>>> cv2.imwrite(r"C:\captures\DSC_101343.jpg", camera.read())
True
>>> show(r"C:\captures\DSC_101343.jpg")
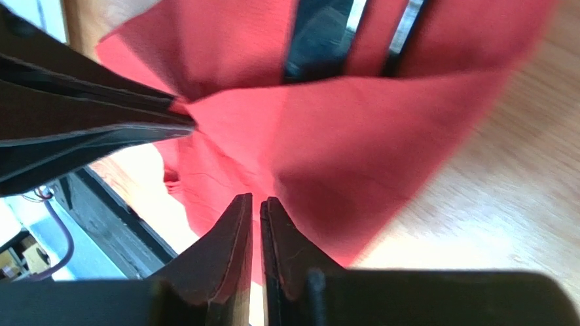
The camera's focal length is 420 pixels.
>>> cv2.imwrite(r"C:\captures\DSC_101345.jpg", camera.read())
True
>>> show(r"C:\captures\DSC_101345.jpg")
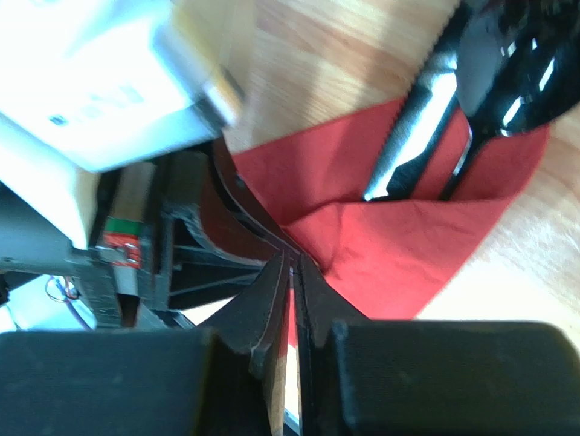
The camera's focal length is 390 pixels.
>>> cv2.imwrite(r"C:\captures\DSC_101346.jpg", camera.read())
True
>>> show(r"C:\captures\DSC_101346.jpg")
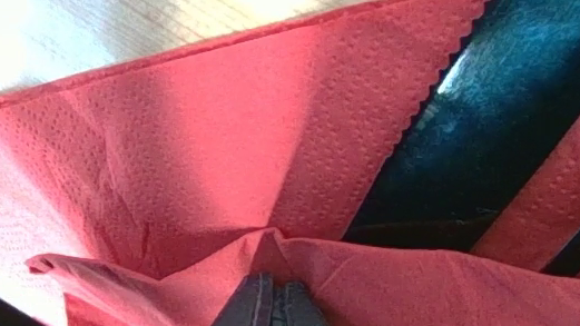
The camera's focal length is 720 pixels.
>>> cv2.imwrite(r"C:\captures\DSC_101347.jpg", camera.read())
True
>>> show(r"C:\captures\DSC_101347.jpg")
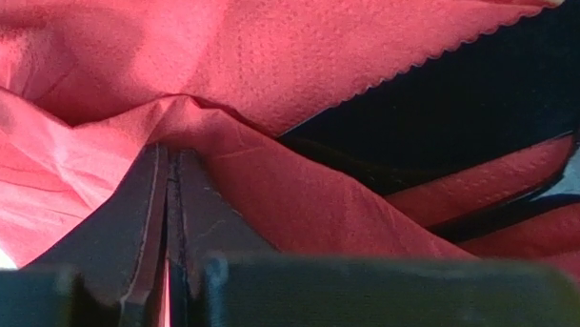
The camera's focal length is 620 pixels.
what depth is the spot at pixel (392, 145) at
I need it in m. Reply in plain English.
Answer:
Roughly 0.115 metres.
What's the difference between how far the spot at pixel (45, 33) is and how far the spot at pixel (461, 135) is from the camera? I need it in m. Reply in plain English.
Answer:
I'd say 0.033 metres.
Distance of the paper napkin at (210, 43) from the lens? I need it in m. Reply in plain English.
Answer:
Depth: 0.123 metres.
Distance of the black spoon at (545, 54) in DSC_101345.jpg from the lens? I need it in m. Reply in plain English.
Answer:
Close to 0.109 metres.
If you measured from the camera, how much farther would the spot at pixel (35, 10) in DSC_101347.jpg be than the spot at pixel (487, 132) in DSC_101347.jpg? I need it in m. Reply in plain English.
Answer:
0.032 metres, approximately.
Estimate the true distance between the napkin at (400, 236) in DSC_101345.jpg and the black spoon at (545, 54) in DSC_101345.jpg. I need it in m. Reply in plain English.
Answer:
roughly 0.083 metres
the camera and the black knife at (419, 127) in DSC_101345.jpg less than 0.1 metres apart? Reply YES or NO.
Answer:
NO.
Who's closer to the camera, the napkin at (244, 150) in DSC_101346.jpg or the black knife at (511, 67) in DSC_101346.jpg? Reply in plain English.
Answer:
Looks like the black knife.
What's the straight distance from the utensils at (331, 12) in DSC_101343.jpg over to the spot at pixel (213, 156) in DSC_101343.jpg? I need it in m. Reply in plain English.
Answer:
The distance is about 0.086 metres.
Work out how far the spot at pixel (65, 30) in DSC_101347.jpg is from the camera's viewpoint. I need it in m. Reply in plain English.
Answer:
That's 0.139 metres.
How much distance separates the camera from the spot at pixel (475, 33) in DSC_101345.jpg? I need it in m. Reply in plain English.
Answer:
The camera is 0.120 metres from the spot at pixel (475, 33) in DSC_101345.jpg.
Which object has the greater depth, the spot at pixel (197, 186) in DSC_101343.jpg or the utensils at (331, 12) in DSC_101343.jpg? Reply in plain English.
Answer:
The spot at pixel (197, 186) in DSC_101343.jpg is further away.
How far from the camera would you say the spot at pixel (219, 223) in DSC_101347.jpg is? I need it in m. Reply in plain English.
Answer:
Roughly 0.097 metres from the viewpoint.
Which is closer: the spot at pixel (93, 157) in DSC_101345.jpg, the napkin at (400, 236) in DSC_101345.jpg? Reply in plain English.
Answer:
The spot at pixel (93, 157) in DSC_101345.jpg, I think.
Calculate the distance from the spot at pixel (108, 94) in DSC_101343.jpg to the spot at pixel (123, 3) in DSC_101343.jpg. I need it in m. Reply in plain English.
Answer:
Straight line: 0.060 metres.
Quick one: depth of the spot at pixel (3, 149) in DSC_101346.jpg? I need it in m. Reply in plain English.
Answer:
Its depth is about 0.176 metres.
